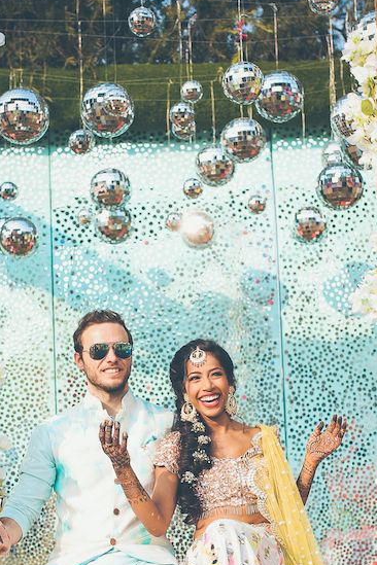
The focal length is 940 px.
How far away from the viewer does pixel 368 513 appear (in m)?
6.98

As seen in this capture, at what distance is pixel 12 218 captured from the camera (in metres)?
5.74

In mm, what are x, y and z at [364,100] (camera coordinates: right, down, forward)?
(676, -696, 3676)

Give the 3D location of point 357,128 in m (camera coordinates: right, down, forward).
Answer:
(0.66, -0.60, 3.70)

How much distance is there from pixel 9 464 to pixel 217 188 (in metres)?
2.64

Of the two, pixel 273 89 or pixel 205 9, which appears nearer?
pixel 273 89

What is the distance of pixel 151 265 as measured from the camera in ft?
24.0

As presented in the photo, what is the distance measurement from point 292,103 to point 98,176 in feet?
3.97

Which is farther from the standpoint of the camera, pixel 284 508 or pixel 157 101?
pixel 157 101

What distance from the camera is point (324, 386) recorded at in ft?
23.5

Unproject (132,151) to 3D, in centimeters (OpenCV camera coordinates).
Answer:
(-44, -101, 744)

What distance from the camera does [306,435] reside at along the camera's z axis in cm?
705

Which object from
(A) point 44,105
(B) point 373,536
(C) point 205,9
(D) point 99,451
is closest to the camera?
(D) point 99,451

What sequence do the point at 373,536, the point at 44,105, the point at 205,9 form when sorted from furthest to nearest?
1. the point at 205,9
2. the point at 373,536
3. the point at 44,105

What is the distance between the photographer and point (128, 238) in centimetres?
733

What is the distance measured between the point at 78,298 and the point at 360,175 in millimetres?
2521

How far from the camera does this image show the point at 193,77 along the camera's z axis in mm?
7242

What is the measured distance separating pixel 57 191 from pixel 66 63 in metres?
1.41

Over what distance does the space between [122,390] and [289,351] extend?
3507 mm

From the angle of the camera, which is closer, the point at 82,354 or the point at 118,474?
the point at 118,474

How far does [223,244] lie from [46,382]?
1.73 m

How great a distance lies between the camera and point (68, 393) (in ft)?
23.2

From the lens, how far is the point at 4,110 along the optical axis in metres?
4.51
